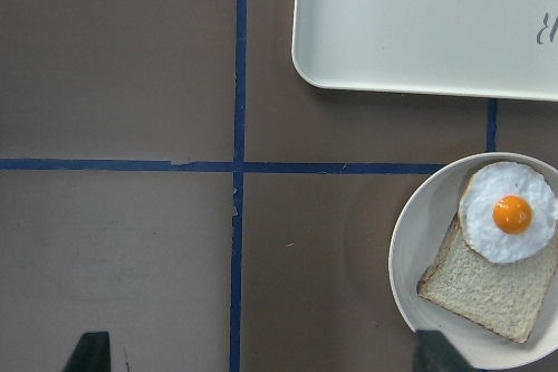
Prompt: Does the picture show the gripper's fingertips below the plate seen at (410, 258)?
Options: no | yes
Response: yes

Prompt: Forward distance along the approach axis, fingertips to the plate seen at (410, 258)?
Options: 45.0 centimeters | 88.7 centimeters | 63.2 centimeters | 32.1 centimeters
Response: 32.1 centimeters

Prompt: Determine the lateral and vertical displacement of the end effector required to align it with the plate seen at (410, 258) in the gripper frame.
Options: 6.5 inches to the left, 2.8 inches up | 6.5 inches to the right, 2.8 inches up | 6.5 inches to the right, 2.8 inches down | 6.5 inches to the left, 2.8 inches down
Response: 6.5 inches to the right, 2.8 inches down

